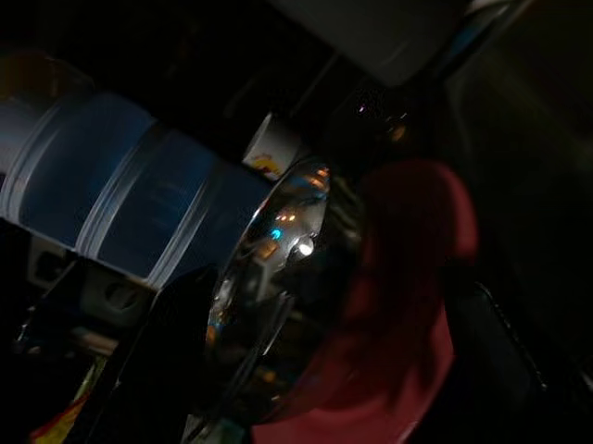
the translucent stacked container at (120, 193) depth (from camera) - 11.4 inches.
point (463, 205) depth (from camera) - 6.5 inches.
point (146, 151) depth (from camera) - 11.8 inches.
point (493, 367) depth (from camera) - 3.0 inches.
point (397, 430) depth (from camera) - 5.5 inches.
